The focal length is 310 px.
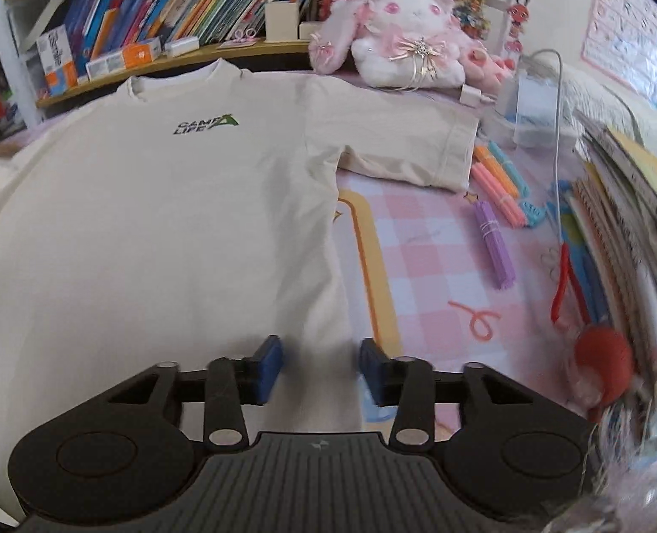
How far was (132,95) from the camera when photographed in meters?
0.371

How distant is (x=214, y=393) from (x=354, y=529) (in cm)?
5.0

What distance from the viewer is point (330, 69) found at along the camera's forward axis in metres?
0.400

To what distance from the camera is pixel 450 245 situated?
0.716ft

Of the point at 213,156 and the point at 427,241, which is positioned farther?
the point at 213,156

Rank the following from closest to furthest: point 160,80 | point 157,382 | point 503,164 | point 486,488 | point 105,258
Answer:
point 486,488, point 157,382, point 105,258, point 503,164, point 160,80

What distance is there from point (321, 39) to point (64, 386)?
50.5 cm

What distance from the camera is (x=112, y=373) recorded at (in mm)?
149

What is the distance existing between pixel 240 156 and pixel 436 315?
0.217 m

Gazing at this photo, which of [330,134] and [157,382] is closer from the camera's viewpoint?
[157,382]

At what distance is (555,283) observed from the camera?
0.200 meters

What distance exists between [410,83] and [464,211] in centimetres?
23.5

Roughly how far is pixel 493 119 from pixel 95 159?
46.8 centimetres

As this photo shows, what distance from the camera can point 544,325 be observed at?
0.589 ft

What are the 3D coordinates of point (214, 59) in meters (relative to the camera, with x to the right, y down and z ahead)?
(-0.188, -0.351, 0.427)

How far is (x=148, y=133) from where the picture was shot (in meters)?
0.308

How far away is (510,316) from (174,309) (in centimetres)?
21.5

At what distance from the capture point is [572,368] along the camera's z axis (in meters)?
0.138

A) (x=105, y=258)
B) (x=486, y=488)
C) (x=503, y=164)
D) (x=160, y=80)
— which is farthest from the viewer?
(x=160, y=80)

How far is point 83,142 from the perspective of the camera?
1.031ft

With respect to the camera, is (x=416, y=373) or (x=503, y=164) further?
(x=503, y=164)

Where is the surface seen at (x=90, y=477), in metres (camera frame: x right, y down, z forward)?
(-0.042, 0.038, 0.035)

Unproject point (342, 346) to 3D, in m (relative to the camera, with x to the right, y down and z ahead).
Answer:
(0.007, 0.041, 0.160)
